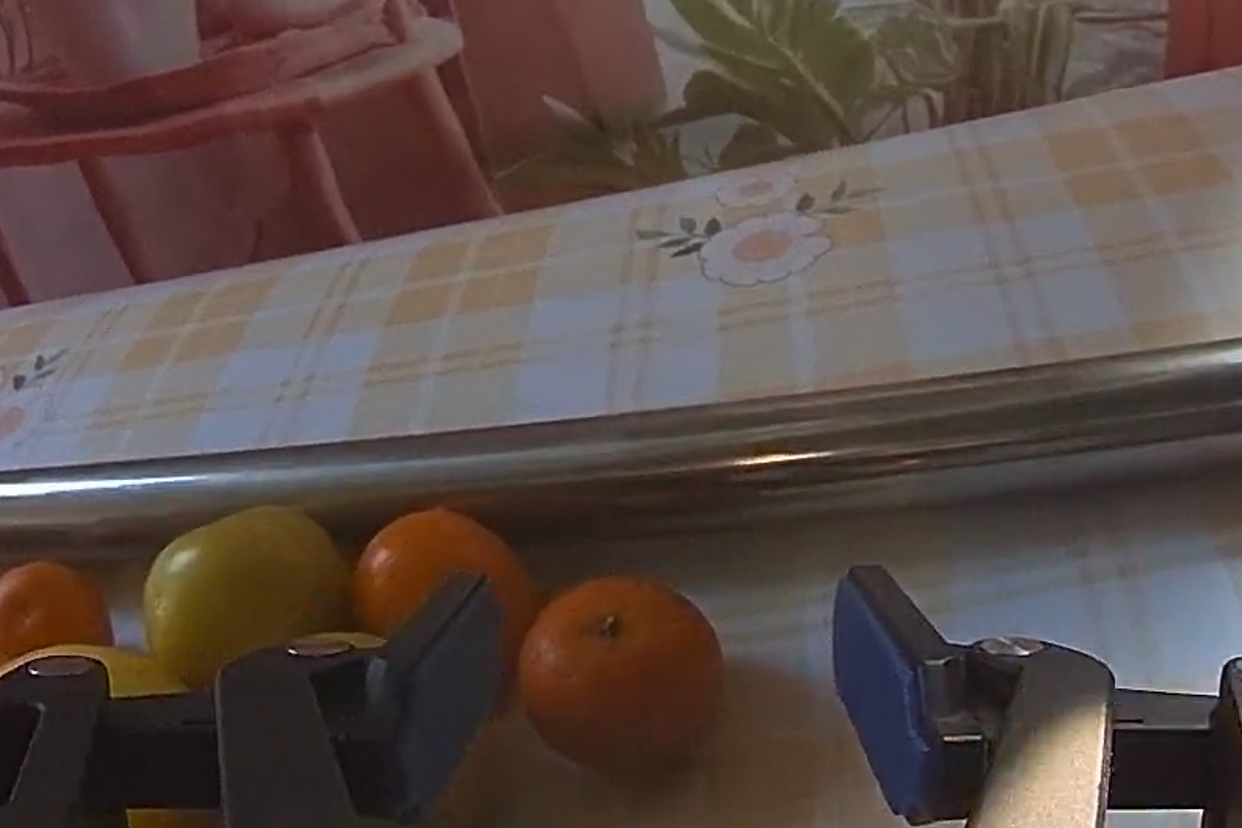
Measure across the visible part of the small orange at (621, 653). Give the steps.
Actual size ≈ 3.6 cm
Edge pixels: (621, 577), (621, 773)
Size in the image = 773 − 577 = 196 px
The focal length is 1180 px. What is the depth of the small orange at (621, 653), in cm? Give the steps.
Distance = focal length × actual size / size in the image = 1180 × 3.6 / 196 = 21.7 cm
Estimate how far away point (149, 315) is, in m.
0.401
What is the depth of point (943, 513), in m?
0.239
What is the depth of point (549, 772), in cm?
21.5
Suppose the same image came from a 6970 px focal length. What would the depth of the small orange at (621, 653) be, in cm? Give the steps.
Distance = focal length × actual size / size in the image = 6970 × 3.6 / 196 = 128.0 cm
